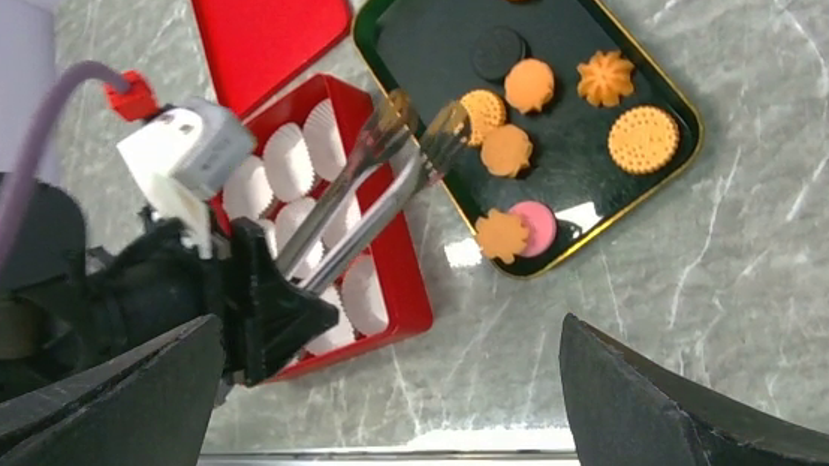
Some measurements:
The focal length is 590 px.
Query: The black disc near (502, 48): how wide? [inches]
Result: about 1.8 inches
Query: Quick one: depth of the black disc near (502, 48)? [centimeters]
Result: about 49.4 centimeters
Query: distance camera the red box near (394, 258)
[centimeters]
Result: about 50.7 centimeters
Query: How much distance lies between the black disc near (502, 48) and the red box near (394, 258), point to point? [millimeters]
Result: about 199 millimeters
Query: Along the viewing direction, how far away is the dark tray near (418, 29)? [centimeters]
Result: about 54.8 centimeters
